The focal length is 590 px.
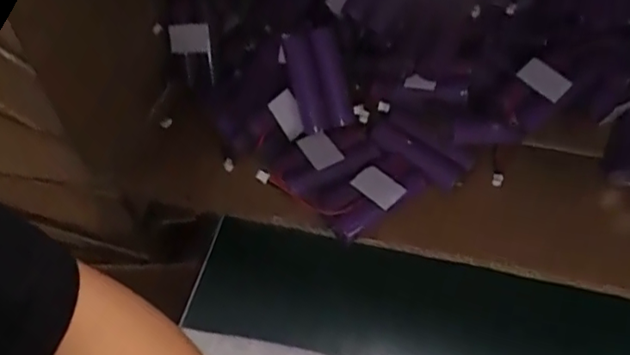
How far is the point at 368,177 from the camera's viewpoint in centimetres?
36.3

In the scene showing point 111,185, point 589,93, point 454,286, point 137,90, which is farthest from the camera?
point 111,185

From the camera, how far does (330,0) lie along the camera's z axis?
0.414 meters

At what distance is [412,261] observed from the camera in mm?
361

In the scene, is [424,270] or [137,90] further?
[137,90]

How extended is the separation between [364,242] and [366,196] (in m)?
0.030

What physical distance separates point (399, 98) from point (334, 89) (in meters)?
0.046

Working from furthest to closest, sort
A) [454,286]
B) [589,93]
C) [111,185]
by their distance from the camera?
[111,185] > [589,93] > [454,286]

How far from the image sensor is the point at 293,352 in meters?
0.315

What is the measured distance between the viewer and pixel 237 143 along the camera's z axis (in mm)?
393

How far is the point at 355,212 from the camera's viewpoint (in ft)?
1.157

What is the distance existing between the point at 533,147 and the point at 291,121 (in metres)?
0.167

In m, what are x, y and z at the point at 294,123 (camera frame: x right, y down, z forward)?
(-0.013, -0.036, 0.392)

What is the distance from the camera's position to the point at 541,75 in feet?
1.269

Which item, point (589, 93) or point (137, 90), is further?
point (137, 90)

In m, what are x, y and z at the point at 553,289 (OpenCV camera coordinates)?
(0.140, 0.066, 0.346)

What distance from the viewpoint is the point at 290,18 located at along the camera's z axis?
0.401 metres

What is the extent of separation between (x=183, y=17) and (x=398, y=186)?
0.203 m

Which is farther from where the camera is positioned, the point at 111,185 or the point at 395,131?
the point at 111,185

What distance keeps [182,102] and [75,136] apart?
1.346ft

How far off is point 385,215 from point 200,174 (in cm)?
13.7

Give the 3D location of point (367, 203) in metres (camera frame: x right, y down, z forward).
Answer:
(0.031, 0.016, 0.354)

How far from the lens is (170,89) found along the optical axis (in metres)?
0.434
